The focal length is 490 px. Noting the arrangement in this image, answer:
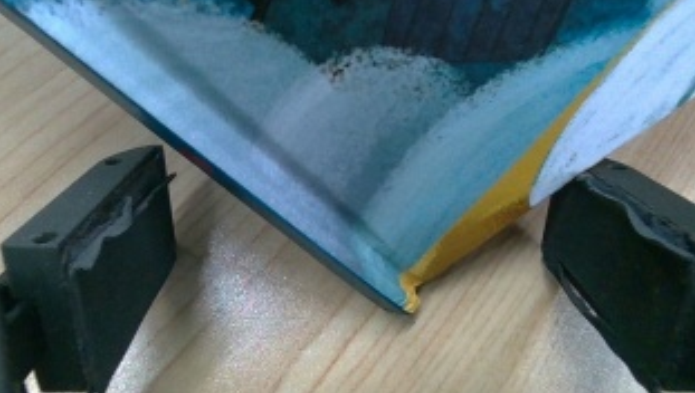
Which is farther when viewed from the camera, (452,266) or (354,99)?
(452,266)

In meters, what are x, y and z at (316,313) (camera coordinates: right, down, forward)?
(-0.006, 0.023, 0.097)

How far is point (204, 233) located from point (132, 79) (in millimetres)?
41

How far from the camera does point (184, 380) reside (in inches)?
3.57

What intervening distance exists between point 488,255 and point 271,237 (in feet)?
0.152

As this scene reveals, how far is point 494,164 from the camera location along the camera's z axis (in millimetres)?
86

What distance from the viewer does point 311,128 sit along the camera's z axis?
0.081 metres

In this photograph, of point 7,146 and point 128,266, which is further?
point 7,146

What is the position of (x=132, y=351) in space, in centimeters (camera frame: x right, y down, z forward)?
(-4.1, 3.0, 9.2)

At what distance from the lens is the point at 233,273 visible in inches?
3.89

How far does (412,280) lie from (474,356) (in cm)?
1.9

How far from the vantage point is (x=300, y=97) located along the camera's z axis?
0.078m

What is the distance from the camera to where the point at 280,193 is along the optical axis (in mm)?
83

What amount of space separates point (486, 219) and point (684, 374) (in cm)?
3.7

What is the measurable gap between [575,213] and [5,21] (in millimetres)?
139

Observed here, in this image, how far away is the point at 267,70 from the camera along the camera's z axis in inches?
2.96

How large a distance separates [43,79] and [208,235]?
57 millimetres

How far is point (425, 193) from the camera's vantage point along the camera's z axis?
8.9cm

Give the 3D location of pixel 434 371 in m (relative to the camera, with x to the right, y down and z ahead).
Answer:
(0.017, 0.034, 0.095)

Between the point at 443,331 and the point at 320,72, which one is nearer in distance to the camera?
the point at 320,72

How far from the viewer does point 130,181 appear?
0.078 m
